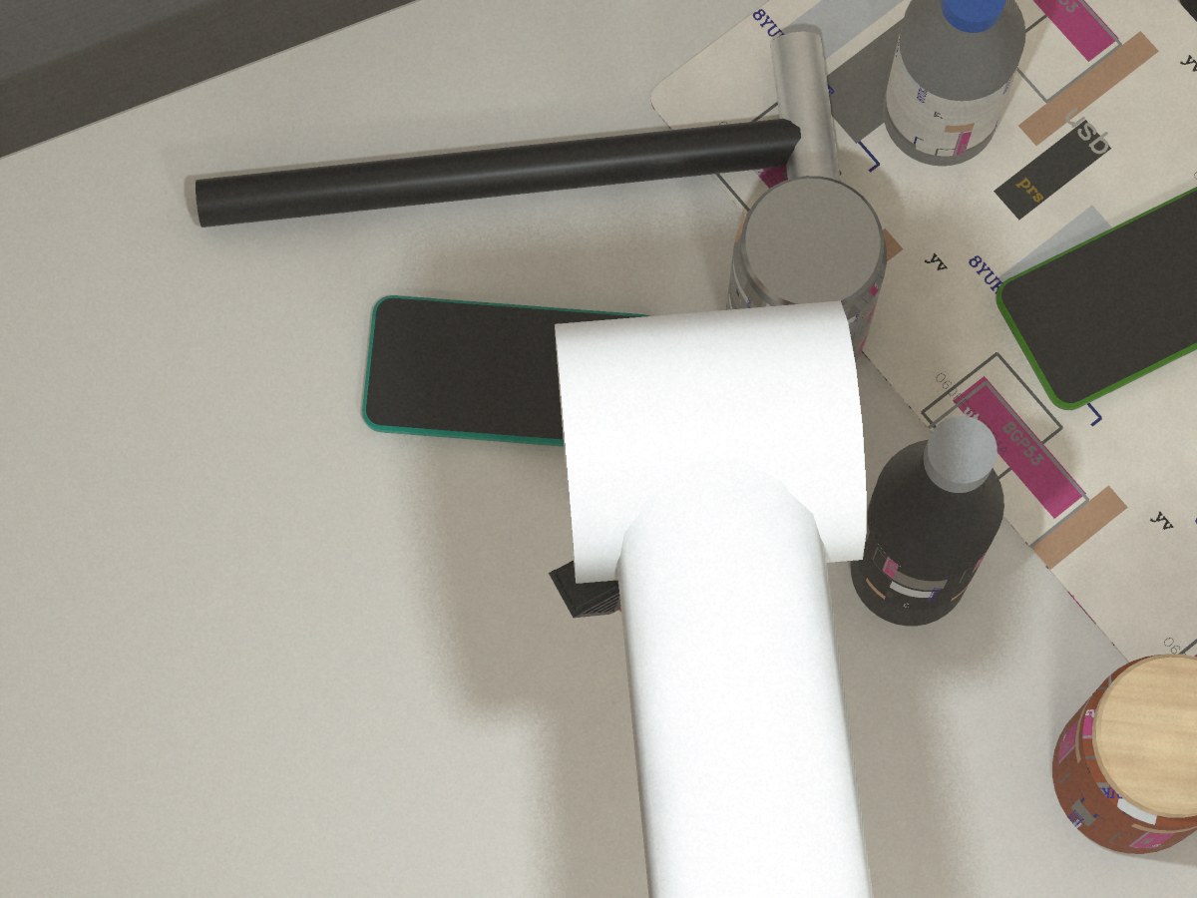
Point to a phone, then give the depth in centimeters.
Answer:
(467, 369), 151.3 centimeters

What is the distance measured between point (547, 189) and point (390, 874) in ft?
1.179

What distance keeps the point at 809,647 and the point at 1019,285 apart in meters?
0.548

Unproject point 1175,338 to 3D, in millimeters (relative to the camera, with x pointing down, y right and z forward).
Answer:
(-56, 295, 1512)

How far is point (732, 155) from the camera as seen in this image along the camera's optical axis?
152.4 centimetres

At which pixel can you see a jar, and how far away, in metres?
[810, 251], 1.398 metres

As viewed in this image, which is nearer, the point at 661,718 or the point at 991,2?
the point at 661,718

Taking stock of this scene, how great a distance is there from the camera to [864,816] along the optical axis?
1.461 m

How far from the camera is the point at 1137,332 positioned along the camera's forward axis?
1513 mm

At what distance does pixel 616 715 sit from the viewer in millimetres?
1474

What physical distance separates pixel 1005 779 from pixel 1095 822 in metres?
0.066

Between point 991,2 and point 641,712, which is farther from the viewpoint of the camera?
point 991,2

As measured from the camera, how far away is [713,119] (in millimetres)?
1553

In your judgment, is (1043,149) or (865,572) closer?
(865,572)

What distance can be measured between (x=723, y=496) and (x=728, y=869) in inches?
5.57

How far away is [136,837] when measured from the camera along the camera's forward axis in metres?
1.459

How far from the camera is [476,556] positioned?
1.496 m

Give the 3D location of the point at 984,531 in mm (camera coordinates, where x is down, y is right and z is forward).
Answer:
(37, 175, 1342)

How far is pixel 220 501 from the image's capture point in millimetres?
1504
